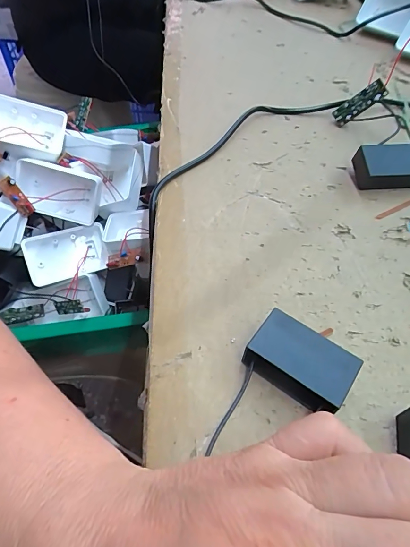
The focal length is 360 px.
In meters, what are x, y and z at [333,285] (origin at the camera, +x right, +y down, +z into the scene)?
(0.077, 0.007, 0.214)

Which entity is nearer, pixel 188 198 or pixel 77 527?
pixel 77 527

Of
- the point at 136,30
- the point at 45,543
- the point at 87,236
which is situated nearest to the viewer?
the point at 45,543

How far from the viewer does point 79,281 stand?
0.426 meters

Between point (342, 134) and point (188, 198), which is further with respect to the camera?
point (342, 134)

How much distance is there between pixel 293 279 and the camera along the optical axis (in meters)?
0.216

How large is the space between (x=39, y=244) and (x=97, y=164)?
4.60 inches

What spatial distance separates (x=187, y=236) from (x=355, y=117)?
0.660 feet

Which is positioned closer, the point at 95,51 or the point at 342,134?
the point at 342,134

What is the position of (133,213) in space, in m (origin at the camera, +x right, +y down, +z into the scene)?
(-0.087, -0.074, 0.437)

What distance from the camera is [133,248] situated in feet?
1.305

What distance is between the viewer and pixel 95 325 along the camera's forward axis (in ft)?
1.313

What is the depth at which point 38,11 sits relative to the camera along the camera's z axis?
87.8 cm

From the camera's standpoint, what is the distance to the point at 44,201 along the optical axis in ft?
1.329

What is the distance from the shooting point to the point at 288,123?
0.330 meters

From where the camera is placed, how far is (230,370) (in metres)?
0.180

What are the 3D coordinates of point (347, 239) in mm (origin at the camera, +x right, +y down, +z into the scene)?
(94, -22, 237)

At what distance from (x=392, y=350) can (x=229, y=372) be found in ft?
0.288

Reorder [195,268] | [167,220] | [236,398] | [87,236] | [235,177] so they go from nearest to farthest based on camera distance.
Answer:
[236,398] → [195,268] → [167,220] → [235,177] → [87,236]

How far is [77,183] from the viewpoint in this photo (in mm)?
413

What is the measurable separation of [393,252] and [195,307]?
13.6 centimetres

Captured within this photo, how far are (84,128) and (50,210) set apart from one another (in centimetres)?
14.7

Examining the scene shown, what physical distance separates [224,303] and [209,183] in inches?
4.30
